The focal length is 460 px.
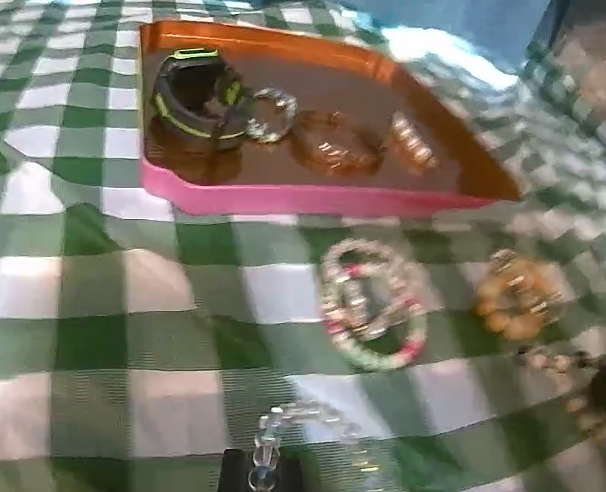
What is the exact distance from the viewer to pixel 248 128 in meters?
0.27

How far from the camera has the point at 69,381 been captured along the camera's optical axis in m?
0.14

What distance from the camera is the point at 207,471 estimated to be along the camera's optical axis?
0.13 meters

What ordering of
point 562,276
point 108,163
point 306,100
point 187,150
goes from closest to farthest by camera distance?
point 108,163
point 187,150
point 562,276
point 306,100

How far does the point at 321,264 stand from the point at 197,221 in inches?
2.35

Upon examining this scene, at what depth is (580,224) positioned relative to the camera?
13.46 inches

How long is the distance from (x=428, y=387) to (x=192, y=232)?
12.2 cm

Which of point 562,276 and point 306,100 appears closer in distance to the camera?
point 562,276

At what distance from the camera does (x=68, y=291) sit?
160mm

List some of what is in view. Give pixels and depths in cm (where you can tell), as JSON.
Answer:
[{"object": "pink tray", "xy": [294, 195], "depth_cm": 22.1}, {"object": "clear bead bracelet", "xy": [317, 428]}]

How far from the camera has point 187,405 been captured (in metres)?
0.14

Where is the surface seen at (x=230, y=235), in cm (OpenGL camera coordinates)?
(-3.2, 0.5, -20.6)

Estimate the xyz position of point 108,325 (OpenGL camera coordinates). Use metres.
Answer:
(-0.072, -0.027, -0.155)

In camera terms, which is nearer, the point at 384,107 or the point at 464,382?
the point at 464,382

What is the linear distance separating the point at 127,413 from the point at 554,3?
81.6 cm

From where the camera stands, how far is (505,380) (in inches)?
7.58

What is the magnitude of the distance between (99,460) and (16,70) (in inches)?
11.70

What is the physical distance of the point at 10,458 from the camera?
10.9 cm
